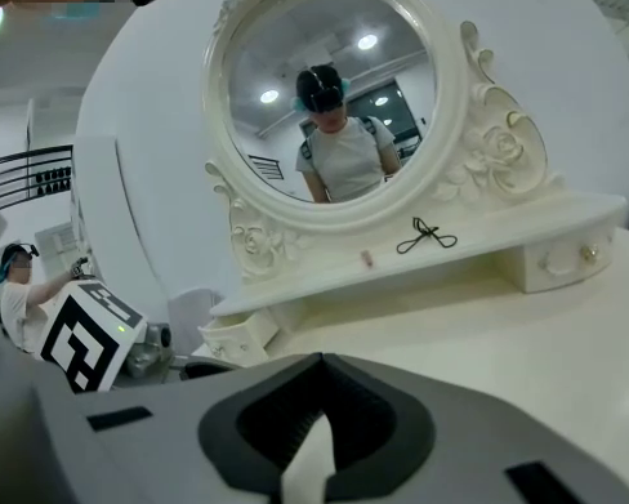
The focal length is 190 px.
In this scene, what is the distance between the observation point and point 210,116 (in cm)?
39.2

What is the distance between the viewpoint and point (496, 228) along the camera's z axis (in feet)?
0.614

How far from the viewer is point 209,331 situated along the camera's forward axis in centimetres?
31.4

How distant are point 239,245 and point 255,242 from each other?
76 millimetres

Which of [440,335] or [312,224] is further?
[312,224]

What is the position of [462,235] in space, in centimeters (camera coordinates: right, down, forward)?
(18.4, -2.2, 20.6)

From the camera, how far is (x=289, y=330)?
14.04 inches

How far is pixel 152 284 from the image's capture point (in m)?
0.835

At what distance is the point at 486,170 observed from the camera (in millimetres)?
224

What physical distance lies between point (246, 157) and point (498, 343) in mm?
542

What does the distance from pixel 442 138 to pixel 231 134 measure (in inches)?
17.33

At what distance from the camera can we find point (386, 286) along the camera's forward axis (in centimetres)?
33.8

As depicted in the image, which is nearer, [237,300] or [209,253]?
[237,300]

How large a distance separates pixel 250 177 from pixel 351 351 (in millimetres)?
380

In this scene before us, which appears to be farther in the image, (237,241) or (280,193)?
(237,241)

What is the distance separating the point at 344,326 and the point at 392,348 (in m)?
0.102

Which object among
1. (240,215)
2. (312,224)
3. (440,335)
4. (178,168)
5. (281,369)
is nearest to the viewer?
(281,369)

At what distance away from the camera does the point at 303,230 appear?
0.384 metres

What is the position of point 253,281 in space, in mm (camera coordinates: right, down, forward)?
(-156, 75, 482)

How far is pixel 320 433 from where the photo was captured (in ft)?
0.459

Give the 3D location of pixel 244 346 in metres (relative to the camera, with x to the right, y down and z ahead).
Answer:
(-0.115, 0.151, 0.289)

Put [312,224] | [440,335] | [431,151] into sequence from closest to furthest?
[440,335], [431,151], [312,224]

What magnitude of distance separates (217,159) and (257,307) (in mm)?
346
